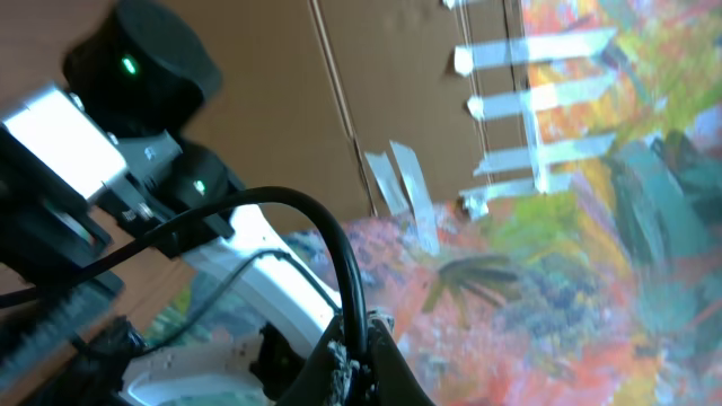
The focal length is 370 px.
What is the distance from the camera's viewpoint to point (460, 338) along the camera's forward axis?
111.8 centimetres

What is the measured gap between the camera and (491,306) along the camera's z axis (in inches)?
42.10

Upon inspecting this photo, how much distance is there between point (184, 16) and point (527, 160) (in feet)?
2.91

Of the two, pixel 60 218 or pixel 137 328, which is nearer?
pixel 60 218

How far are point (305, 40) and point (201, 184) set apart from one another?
26.62 inches

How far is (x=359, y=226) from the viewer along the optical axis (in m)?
1.01

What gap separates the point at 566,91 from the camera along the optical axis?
2.753 feet

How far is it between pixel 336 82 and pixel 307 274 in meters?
0.62

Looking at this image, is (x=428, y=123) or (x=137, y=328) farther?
(x=428, y=123)

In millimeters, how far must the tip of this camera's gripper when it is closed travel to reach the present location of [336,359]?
27

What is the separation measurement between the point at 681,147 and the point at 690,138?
0.083ft

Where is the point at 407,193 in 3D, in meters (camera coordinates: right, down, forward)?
(0.119, -0.027, 0.963)

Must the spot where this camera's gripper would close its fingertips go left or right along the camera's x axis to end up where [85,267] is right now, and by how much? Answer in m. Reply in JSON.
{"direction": "left", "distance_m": 0.144}

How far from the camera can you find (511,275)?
3.373 feet

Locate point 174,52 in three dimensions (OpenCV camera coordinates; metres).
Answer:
(-0.109, -0.088, 0.211)

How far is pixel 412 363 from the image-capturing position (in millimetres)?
1164

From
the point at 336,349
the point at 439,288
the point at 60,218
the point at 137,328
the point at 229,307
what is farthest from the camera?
the point at 229,307

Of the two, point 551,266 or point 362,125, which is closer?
point 362,125

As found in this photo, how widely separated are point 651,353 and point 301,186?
1.12m

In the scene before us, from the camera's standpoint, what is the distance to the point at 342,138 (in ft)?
3.02

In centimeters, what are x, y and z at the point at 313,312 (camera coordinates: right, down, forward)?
(-4.7, 10.4, 34.8)

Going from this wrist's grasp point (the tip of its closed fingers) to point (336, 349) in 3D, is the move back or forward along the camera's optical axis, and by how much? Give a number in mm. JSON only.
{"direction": "back", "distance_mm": 23}

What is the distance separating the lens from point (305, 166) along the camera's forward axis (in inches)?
37.59

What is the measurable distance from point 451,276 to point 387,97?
531 mm

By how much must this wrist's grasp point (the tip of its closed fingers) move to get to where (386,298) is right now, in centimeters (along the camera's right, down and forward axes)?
(7.3, 24.8, 99.5)

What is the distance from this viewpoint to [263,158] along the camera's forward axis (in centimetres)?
95.5

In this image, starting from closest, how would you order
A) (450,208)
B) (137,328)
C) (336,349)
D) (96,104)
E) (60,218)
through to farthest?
(336,349) → (60,218) → (96,104) → (137,328) → (450,208)
